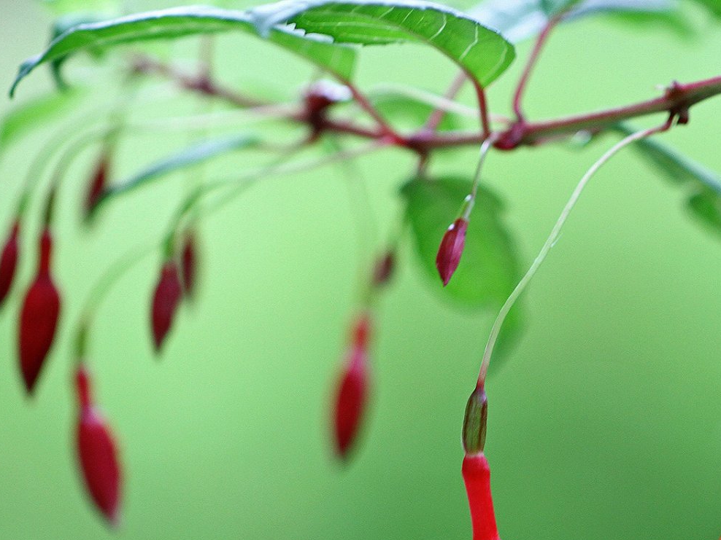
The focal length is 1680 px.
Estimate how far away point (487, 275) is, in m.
0.246
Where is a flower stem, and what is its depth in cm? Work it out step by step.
Position in the image: (555, 240)
Endpoints: (477, 382), (668, 122)
Size in the image = sqrt((668 - 477)**2 + (382 - 122)**2) = 323 px
True size ~ 3.6 cm
Depth = focal length * true size / size in the image = 1680 * 3.6 / 323 = 18.7 cm
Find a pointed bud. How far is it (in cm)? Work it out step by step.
Position in the image: (39, 316)
Endpoints: (28, 393), (49, 232)
Size in the image = sqrt((49 - 28)**2 + (393 - 232)**2) = 162 px
True size ~ 2.3 cm
Depth = focal length * true size / size in the image = 1680 * 2.3 / 162 = 23.9 cm
